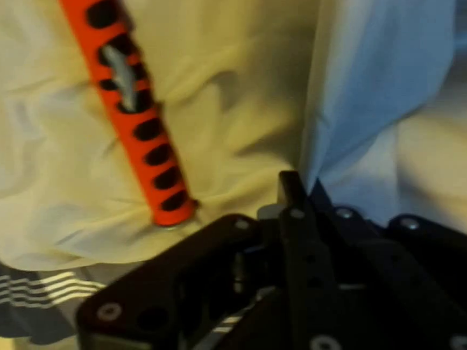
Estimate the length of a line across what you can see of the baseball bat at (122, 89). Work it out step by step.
Actual size: about 3.5 cm
Edge pixels: (101, 98), (149, 79)
Size in the image = sqrt((149 - 101)^2 + (98 - 79)^2) = 52 px
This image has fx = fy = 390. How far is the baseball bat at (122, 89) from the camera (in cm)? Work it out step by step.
Distance = focal length * actual size / size in the image = 390 * 3.5 / 52 = 26.2 cm
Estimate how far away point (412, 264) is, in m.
0.095
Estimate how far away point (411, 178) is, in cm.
22.2
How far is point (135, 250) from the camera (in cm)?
36.1
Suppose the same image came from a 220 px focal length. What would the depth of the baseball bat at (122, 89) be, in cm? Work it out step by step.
Distance = focal length * actual size / size in the image = 220 * 3.5 / 52 = 14.8 cm
